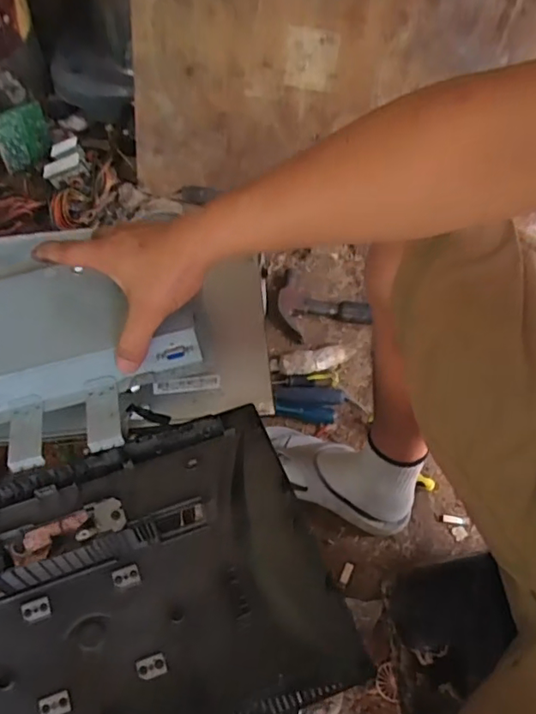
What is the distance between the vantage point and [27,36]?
1100 mm

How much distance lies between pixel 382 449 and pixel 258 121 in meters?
0.637

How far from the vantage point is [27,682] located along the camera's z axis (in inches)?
14.71

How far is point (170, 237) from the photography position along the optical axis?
1.374 feet

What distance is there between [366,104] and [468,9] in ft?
0.557

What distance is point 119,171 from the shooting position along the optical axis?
117.0cm

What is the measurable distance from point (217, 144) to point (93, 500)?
79.6 centimetres

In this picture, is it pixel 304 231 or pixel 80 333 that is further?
pixel 80 333

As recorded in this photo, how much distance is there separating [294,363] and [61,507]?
1.781 ft

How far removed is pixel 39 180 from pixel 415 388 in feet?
3.213

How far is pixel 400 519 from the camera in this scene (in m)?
0.775

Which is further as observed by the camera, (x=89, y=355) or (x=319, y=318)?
(x=319, y=318)

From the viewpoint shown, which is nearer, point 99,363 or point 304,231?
point 304,231

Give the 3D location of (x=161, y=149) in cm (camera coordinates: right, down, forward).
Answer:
(-19.9, -37.3, 108.8)

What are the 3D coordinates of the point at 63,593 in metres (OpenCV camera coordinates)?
(-0.168, 0.195, 0.419)

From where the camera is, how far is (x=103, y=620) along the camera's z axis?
1.329ft

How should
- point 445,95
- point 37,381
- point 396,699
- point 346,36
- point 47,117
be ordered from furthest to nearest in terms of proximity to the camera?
point 47,117
point 346,36
point 396,699
point 37,381
point 445,95

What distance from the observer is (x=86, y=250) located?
0.456 metres

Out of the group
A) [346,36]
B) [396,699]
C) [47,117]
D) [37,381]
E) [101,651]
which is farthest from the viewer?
[47,117]

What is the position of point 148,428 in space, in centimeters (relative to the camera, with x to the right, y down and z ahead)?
(-10.8, 6.6, 48.7)

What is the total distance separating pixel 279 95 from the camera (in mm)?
985

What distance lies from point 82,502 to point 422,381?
0.987ft

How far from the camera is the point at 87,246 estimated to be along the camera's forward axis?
1.498 feet
